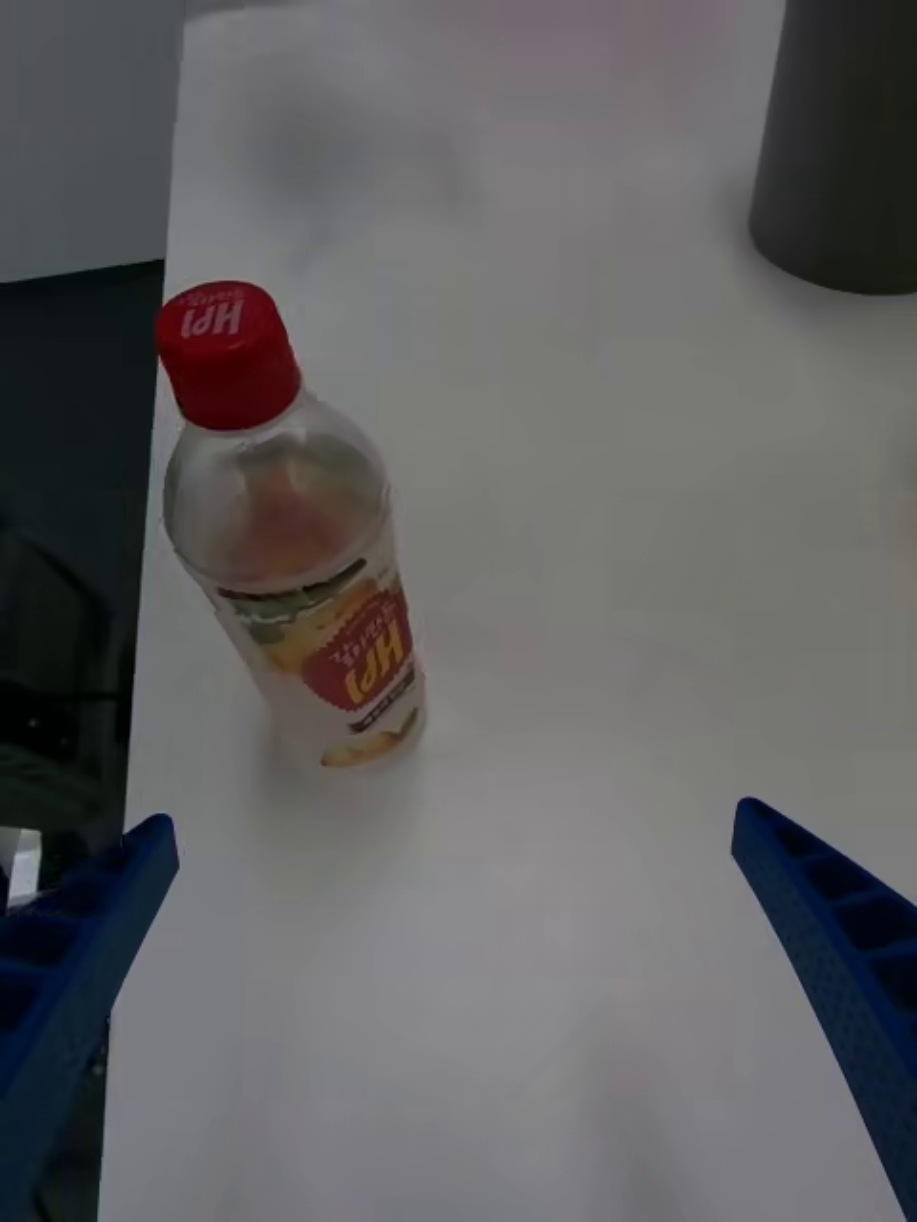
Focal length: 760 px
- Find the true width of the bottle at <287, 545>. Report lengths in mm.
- 62 mm
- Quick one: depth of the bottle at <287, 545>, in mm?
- 203 mm
